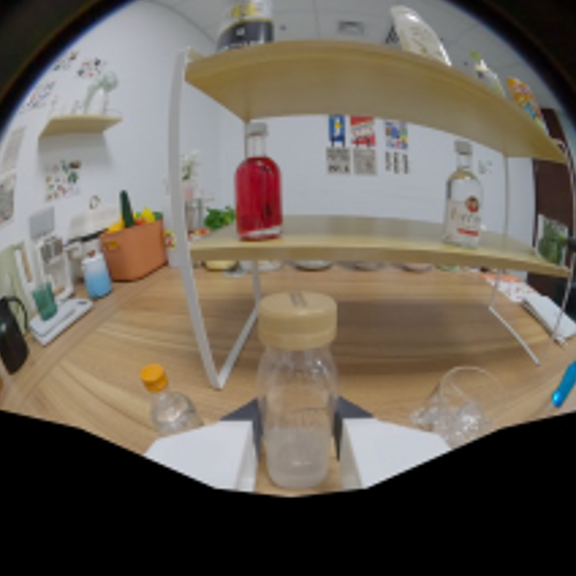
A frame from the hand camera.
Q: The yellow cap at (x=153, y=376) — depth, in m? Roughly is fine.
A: 0.13 m
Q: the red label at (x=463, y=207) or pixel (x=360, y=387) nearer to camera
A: the red label at (x=463, y=207)
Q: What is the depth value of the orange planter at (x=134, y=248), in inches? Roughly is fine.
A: 21 in
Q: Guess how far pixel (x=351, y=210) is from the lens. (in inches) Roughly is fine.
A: 73 in
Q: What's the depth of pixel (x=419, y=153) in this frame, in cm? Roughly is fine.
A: 156 cm
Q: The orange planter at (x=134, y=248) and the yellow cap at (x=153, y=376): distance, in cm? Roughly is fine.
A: 55 cm
